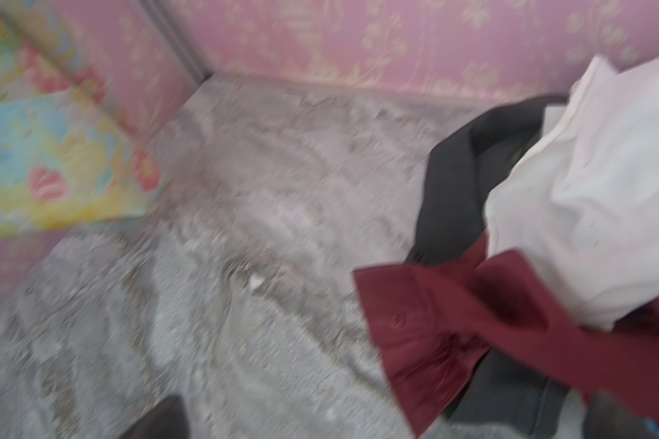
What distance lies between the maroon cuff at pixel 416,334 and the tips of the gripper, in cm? 24.0 centimeters
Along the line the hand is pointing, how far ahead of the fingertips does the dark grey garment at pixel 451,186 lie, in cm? 33.4 centimeters
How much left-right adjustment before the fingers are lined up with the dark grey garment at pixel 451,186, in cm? right: 8.2 centimeters
